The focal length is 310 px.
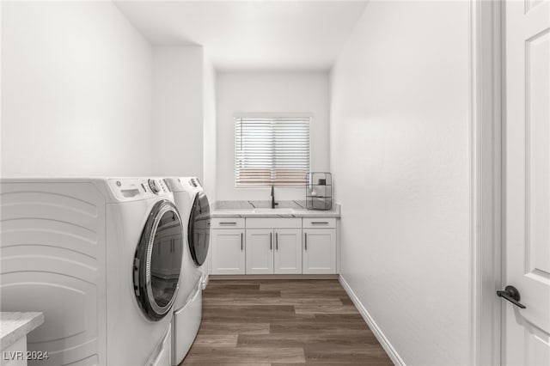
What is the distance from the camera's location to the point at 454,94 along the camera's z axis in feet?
4.34

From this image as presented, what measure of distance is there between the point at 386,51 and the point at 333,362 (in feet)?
6.91

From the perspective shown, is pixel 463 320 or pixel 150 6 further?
pixel 150 6

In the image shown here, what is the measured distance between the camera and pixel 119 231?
1207mm

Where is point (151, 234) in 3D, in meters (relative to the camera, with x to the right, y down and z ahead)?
(-0.56, 0.23, 1.40)

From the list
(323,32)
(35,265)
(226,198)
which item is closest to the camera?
(35,265)

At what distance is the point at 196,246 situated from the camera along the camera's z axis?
7.23 ft

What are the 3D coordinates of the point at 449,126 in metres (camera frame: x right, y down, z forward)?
(0.77, -0.25, 1.36)

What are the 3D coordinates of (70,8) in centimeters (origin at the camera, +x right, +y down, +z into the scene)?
(-131, -112, 197)

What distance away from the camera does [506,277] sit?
115 centimetres

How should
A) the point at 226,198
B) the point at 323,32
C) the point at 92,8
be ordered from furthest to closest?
the point at 226,198, the point at 323,32, the point at 92,8

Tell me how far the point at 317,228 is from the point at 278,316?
4.07ft

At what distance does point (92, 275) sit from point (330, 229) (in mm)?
2797

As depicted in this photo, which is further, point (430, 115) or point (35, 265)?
point (430, 115)

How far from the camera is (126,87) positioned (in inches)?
109

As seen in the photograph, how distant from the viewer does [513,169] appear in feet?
3.67

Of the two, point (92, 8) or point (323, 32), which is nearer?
point (92, 8)

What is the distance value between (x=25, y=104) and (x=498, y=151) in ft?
7.34

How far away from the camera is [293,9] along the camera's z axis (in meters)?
2.62

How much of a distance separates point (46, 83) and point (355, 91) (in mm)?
2365

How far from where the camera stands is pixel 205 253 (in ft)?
8.13

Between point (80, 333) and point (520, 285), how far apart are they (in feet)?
5.40

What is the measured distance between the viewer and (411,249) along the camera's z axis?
1746 millimetres
